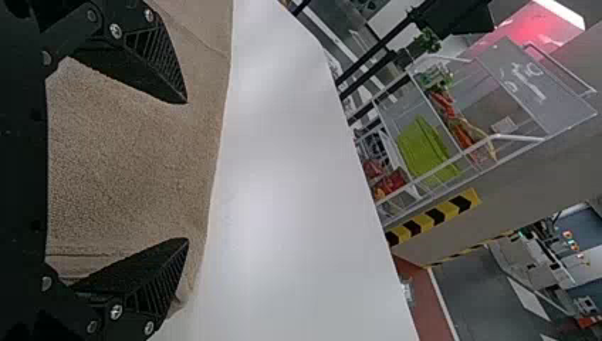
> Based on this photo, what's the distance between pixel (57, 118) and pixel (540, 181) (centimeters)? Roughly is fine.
247
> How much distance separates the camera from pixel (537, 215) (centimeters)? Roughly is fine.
231
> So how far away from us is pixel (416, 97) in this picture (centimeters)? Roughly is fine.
214
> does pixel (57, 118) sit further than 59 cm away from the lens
no
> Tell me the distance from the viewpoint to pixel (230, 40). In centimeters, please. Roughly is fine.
54
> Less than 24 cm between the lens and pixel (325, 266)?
no
